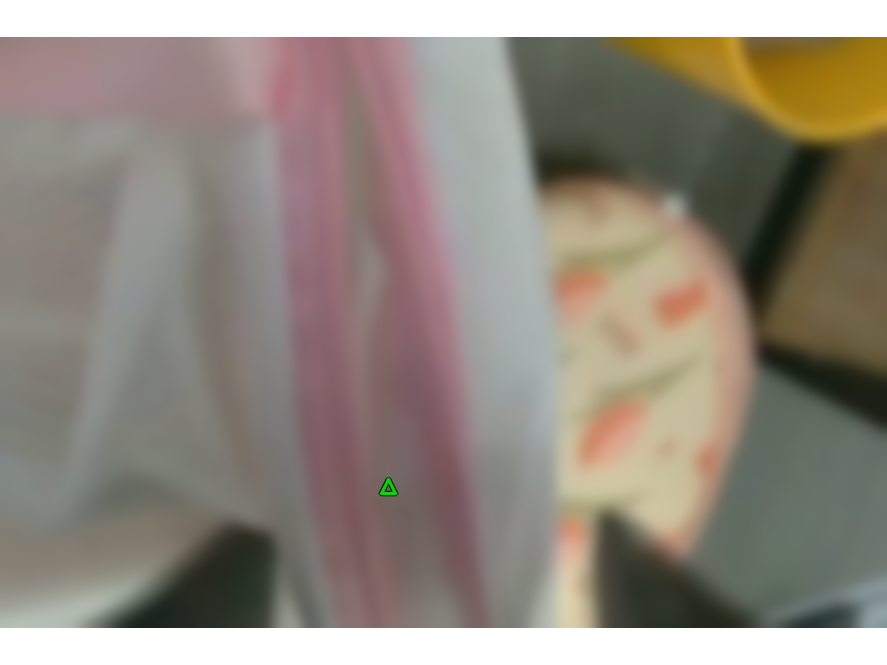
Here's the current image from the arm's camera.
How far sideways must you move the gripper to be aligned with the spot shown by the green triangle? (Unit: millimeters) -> 5 mm left
